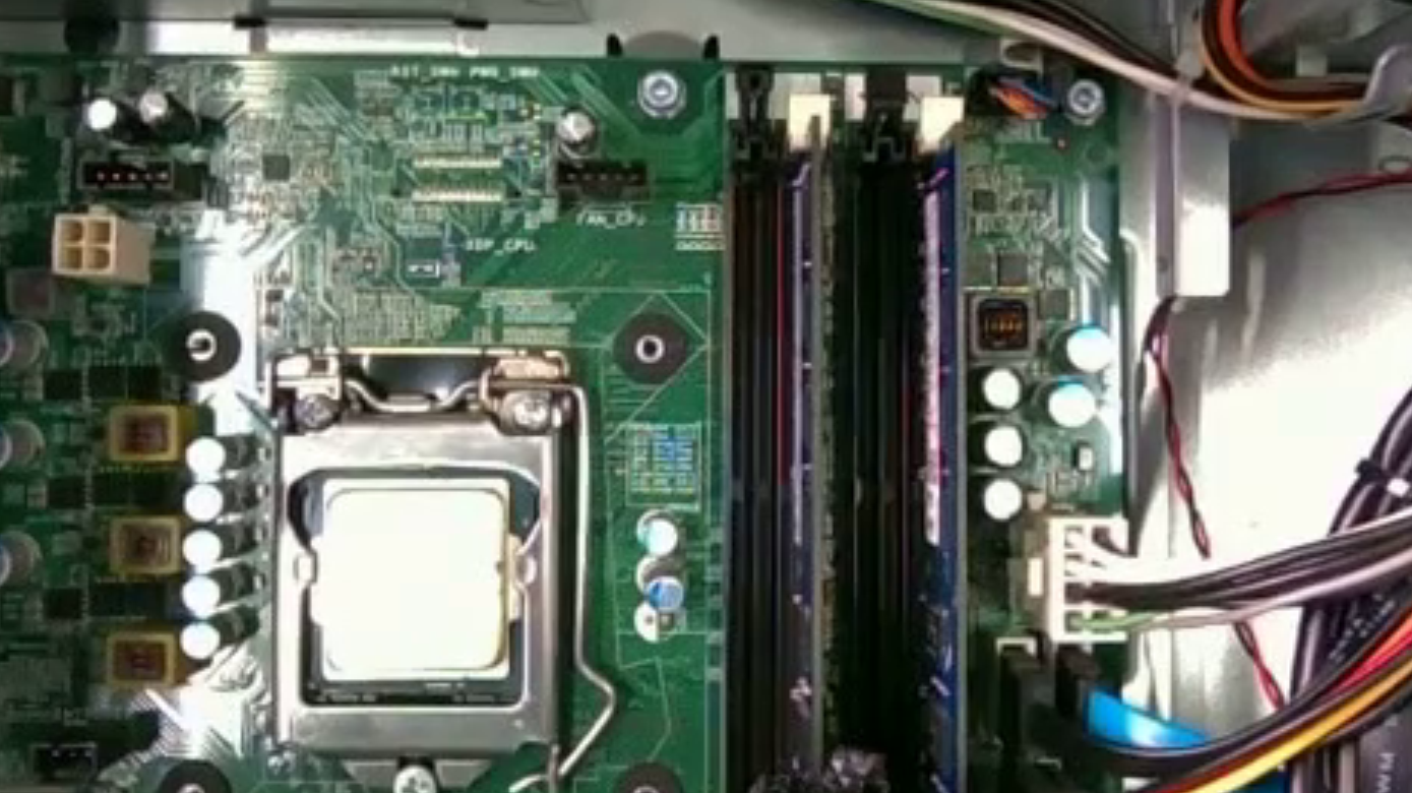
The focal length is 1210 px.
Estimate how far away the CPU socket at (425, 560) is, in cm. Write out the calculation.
True span ~ 6.7 cm
Edge pixels: (425, 352), (425, 764)
Apparent span = 764 - 352 = 412 px
Distance = focal length * true span / apparent span = 1210 * 6.7 / 412 = 19.7 cm
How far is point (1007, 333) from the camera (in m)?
0.199
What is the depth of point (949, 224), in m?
0.187
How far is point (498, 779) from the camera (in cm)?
19.9
